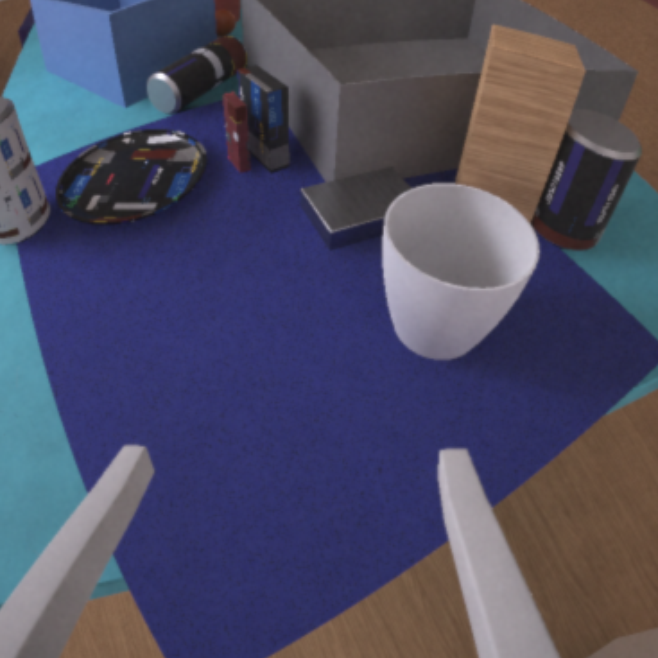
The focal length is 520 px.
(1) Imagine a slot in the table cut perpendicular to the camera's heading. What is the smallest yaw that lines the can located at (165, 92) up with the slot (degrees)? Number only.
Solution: 62
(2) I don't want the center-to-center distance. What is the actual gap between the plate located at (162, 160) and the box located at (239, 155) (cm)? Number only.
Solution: 2
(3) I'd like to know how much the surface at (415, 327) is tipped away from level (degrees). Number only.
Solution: 77
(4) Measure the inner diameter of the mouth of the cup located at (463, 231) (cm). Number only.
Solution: 9
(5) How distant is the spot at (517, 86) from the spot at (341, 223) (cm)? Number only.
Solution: 17
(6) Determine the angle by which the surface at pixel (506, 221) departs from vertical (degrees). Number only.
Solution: 4
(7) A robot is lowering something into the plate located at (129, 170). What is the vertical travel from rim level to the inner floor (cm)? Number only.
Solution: 1
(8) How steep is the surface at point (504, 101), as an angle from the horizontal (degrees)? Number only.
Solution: 90
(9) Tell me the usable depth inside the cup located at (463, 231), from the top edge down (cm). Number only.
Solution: 9
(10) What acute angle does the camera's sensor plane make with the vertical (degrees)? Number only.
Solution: 52
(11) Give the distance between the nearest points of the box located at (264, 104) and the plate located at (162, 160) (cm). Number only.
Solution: 4
